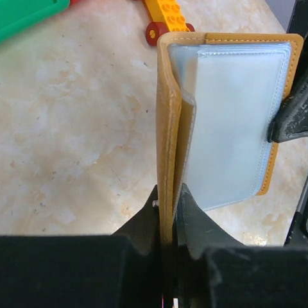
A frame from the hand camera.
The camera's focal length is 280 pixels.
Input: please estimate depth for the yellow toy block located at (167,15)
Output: around 0.326 m
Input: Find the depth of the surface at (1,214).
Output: around 0.211 m
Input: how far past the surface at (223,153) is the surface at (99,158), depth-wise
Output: around 0.115 m
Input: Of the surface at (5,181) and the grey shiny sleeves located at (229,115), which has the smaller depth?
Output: the grey shiny sleeves located at (229,115)
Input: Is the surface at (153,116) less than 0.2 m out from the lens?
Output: no
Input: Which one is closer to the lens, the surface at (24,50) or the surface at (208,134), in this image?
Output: the surface at (208,134)
